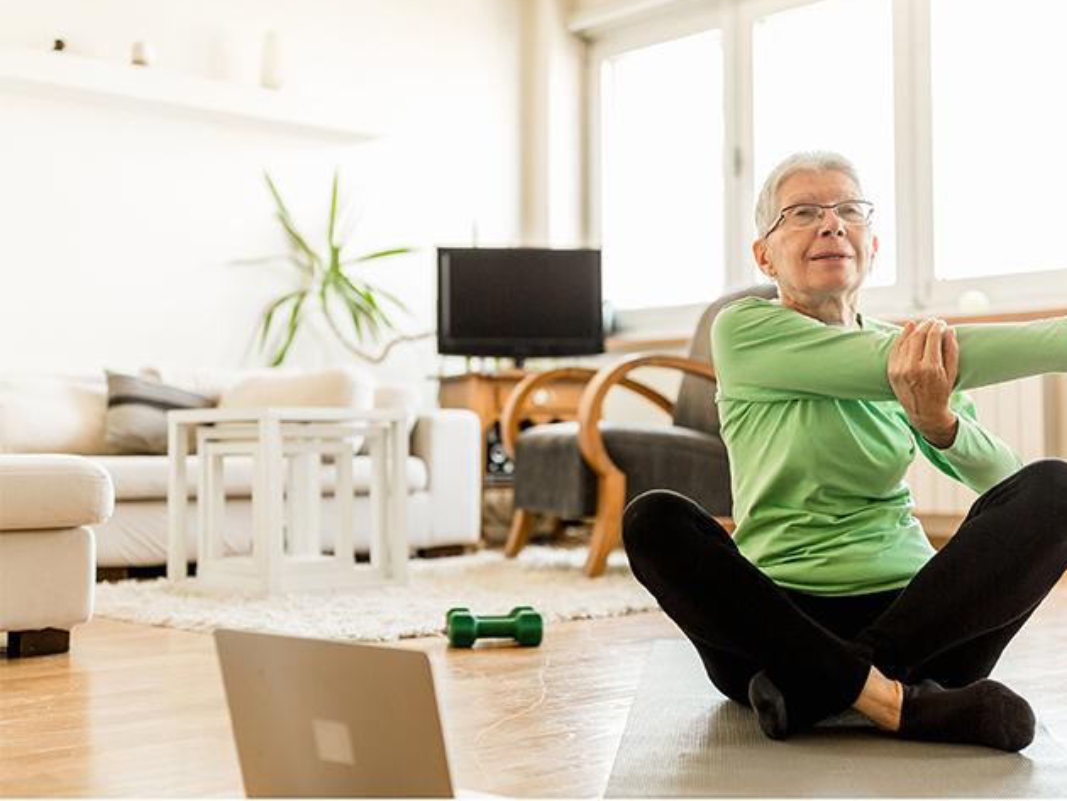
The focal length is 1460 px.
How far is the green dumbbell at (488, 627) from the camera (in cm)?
279.5
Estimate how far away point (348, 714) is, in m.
1.119
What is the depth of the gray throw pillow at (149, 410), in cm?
450.8
